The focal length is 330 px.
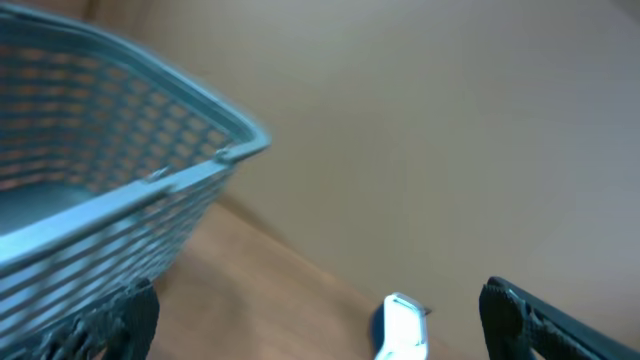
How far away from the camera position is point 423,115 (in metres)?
0.64

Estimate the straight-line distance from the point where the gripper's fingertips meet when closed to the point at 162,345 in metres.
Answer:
0.42

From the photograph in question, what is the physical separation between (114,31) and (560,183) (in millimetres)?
975

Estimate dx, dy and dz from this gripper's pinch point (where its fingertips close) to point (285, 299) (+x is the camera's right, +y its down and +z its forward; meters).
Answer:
(-0.067, 0.192, 0.522)

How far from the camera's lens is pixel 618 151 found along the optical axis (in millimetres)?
601

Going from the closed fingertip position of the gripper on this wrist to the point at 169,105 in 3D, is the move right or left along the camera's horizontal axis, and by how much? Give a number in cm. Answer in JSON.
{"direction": "left", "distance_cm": 20.2}

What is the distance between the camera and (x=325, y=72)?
644 mm

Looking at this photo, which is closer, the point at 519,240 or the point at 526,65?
the point at 526,65

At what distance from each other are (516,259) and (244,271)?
0.58m

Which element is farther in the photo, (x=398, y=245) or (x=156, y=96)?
(x=398, y=245)

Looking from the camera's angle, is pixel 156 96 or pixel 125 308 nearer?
pixel 125 308

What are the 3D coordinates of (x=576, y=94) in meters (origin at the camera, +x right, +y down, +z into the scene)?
(0.464, -0.157, 0.583)

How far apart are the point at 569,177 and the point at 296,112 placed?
1.828 ft

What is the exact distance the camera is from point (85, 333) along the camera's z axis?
0.07 m

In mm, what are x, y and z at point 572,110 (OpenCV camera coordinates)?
(463, -130, 592)

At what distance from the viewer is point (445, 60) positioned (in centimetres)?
60.2

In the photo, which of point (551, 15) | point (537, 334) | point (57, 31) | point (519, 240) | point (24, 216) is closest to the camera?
point (537, 334)

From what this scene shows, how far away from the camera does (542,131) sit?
0.61 m

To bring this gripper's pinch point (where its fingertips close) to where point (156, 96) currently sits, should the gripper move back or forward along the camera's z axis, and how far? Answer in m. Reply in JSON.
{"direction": "forward", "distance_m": 0.336}

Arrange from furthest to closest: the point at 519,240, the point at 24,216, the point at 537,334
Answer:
the point at 519,240 → the point at 24,216 → the point at 537,334

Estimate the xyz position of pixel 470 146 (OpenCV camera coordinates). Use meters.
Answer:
(0.296, -0.068, 0.642)

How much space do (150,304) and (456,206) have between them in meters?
0.68

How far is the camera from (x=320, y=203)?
73.4cm

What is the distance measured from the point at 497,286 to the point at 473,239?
68.4 centimetres

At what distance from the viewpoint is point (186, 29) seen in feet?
2.17

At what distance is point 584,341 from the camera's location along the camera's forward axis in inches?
2.34

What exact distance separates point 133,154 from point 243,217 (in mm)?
345
